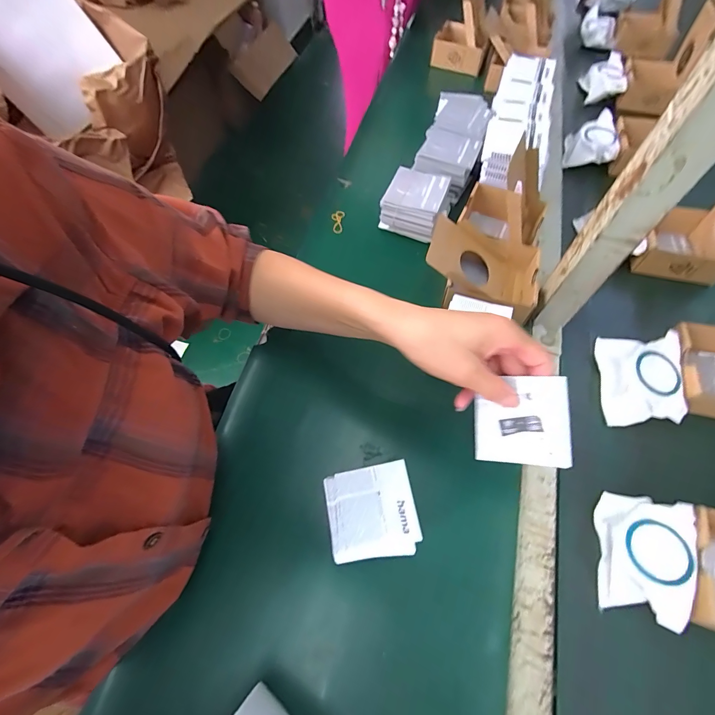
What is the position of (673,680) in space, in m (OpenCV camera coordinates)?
(0.298, 0.305, 0.334)

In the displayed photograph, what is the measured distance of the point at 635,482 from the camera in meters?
0.415

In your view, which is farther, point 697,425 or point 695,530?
point 697,425

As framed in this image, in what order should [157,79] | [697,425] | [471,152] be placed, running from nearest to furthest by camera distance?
[697,425] < [471,152] < [157,79]

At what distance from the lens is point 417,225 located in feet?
1.706

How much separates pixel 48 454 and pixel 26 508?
0.027 meters

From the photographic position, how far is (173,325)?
27.2 cm

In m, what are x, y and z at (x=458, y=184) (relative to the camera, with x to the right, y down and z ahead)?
(0.157, -0.269, 0.550)

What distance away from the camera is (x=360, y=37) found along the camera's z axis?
0.925m

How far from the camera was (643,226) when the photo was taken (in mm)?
328

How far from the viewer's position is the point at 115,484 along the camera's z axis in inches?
9.02

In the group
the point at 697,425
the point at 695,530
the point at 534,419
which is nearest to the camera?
the point at 534,419

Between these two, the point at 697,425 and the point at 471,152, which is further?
the point at 471,152

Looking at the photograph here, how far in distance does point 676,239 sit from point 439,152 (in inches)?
15.53

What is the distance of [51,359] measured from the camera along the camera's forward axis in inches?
7.81

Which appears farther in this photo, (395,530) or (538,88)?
(538,88)

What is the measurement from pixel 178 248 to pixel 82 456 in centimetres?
17.7

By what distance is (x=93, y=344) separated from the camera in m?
0.221

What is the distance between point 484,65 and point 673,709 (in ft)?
3.391

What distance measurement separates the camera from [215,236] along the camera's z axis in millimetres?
345

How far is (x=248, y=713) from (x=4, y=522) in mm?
224

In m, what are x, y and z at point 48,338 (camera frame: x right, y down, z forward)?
(-0.173, -0.011, 0.198)

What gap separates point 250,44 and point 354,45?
1.115 metres
